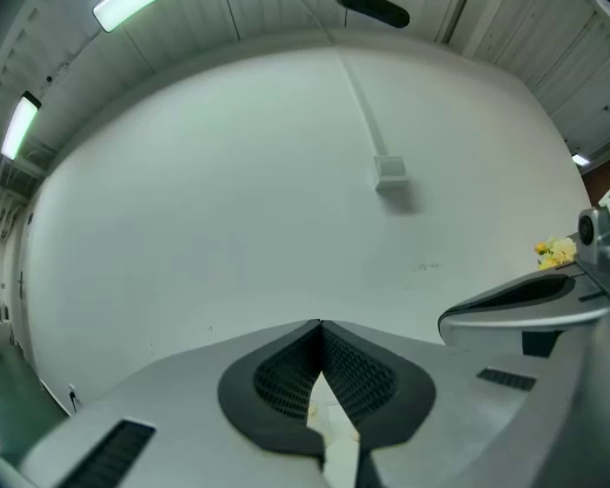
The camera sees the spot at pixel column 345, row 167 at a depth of 47.2 cm.
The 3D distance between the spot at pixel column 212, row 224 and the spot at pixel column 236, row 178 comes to 15.1 cm.
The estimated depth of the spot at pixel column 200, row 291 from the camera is 44.3 cm.
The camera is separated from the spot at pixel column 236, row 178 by 49.7 cm.
